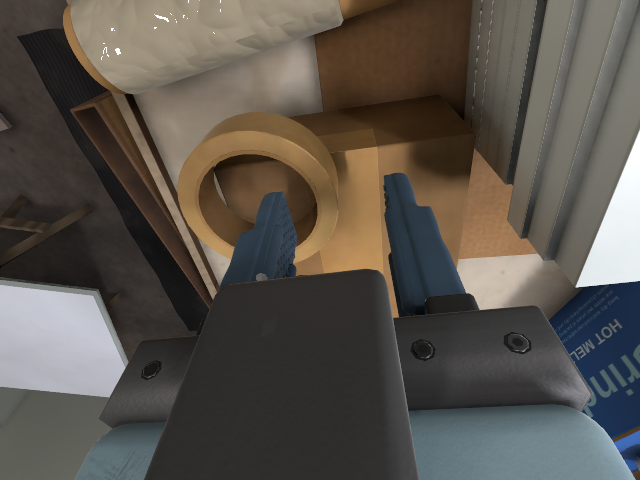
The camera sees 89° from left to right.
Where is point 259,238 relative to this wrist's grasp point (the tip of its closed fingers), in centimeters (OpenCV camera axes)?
(-3.1, 1.5, -3.3)

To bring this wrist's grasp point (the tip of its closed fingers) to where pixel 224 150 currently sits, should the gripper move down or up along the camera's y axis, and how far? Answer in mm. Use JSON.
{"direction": "up", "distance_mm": 27}

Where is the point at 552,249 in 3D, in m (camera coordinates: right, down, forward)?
(0.098, 0.004, 0.137)

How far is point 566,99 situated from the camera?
112 mm

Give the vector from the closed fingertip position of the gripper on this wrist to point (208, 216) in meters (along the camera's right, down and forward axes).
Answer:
(-0.072, 0.002, 0.028)

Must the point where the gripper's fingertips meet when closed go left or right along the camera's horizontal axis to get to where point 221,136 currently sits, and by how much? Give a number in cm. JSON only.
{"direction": "left", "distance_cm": 5.4}

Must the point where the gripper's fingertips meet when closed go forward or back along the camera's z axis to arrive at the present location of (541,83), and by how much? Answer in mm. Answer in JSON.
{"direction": "back", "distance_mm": 37}

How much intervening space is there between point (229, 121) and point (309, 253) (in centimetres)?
8.4

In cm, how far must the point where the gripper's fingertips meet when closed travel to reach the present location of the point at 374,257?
8.4

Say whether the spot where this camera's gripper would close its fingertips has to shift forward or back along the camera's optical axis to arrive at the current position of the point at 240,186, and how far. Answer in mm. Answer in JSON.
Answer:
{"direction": "forward", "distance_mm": 41}

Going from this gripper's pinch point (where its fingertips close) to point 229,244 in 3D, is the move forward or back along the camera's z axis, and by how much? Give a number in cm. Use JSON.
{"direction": "forward", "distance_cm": 3.4}

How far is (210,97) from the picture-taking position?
0.245m

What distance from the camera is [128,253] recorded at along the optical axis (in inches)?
53.01

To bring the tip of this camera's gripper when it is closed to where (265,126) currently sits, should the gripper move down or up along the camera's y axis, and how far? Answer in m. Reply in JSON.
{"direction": "up", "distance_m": 0.038}

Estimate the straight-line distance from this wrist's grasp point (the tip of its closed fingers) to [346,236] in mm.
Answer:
64

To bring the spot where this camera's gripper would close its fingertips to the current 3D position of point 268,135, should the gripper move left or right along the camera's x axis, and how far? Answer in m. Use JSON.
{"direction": "left", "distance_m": 0.032}

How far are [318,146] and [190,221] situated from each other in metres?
0.082

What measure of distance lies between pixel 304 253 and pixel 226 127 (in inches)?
3.18

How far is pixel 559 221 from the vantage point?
0.421ft

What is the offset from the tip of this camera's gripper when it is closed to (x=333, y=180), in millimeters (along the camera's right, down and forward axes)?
(-1, -15, 11)
